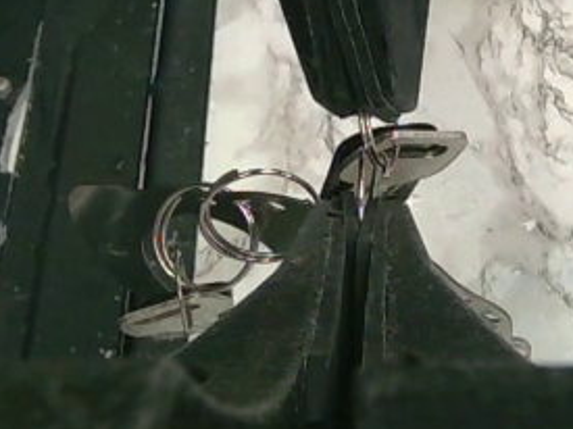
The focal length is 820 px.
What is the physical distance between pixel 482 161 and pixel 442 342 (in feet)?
1.238

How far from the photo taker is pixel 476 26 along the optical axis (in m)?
0.478

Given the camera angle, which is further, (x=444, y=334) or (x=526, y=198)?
(x=526, y=198)

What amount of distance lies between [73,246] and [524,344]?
22.9 cm

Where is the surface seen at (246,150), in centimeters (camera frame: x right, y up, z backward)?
(-2.0, 3.5, -44.5)

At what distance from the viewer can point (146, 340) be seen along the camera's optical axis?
0.415 m

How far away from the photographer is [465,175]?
1.451 ft

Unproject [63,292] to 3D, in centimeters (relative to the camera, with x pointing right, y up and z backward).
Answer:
(-10.5, -3.6, -41.8)

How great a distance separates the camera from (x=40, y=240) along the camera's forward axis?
1.395 ft

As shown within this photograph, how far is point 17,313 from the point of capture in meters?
0.413

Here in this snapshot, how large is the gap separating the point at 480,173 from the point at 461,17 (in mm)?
103

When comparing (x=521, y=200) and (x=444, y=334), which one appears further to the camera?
(x=521, y=200)

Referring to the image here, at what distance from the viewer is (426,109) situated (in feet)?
1.498

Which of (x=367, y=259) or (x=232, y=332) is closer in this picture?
(x=232, y=332)

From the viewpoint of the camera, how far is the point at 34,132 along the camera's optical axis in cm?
44.5

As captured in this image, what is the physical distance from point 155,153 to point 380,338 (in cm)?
37.5

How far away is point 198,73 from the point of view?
465mm

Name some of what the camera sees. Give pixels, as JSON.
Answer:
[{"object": "silvery key", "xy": [424, 155]}]
